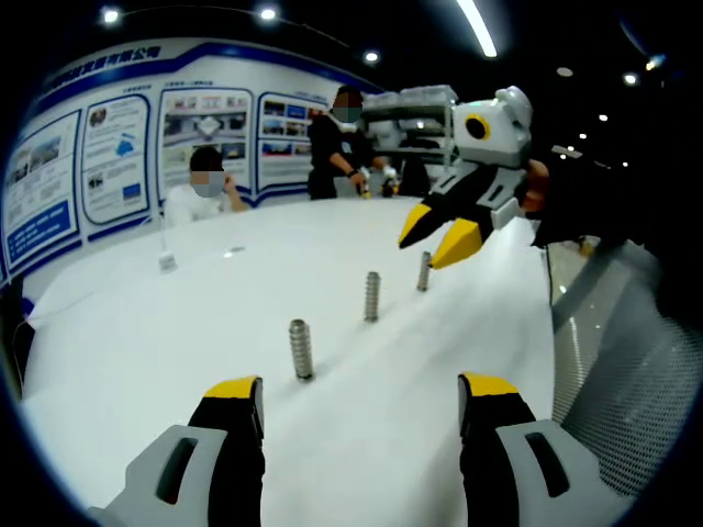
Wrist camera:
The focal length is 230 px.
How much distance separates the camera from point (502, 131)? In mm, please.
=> 148 mm.
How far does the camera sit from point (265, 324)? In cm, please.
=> 24.5 cm.
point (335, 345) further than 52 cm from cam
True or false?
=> False.
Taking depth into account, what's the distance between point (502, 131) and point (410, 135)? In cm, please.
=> 348.6 cm.
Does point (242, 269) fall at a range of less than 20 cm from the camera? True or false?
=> False.
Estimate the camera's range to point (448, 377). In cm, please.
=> 18.1 cm.
